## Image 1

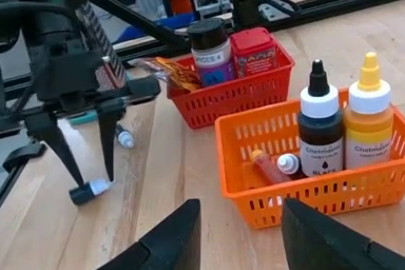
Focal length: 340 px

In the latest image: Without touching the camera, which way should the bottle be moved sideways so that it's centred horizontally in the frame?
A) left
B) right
B) right
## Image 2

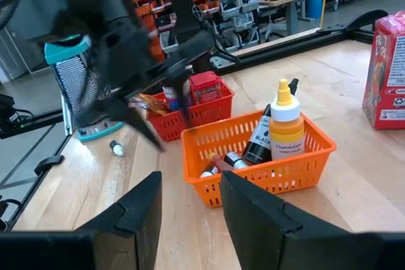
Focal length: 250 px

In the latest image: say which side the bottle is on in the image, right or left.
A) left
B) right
B) right
